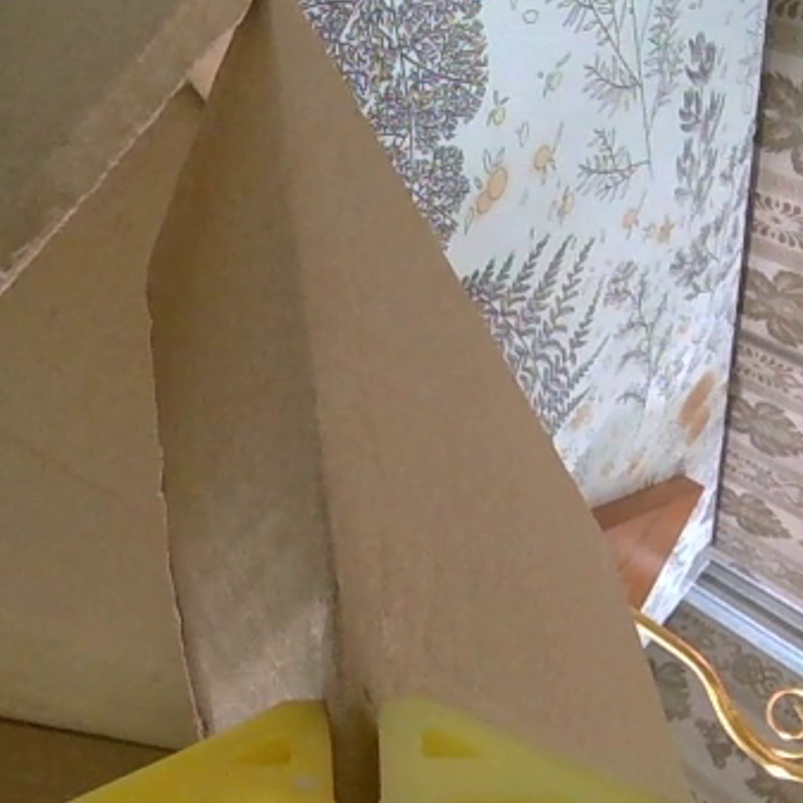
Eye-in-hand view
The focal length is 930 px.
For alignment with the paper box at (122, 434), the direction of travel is left.
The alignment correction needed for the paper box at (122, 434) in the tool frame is 54 mm left and 28 mm down.
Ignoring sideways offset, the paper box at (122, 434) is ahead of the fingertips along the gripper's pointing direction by 122 mm.
